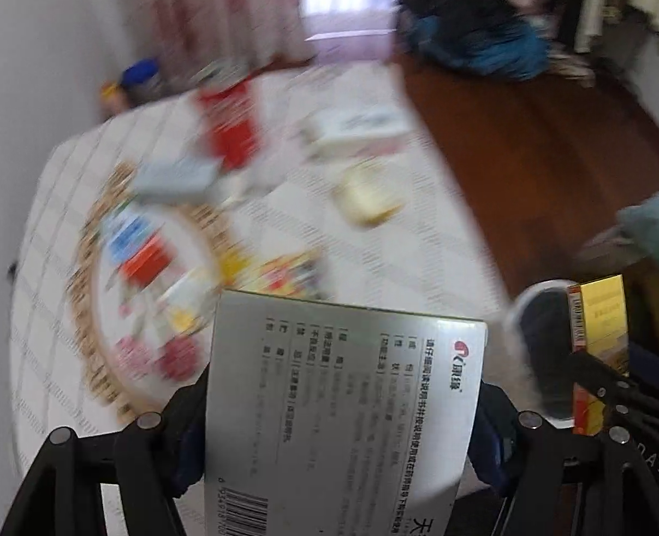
how far away is the white medicine box at pixel x=344, y=432 from the camera in this shot
Answer:
7.6 cm.
Does the point at x=220, y=466 fall at a range of less than 3.8 cm from the camera?
Answer:
No.
Which is nearest the camera out of the point at x=220, y=282 and the point at x=208, y=401?
Answer:
The point at x=208, y=401.
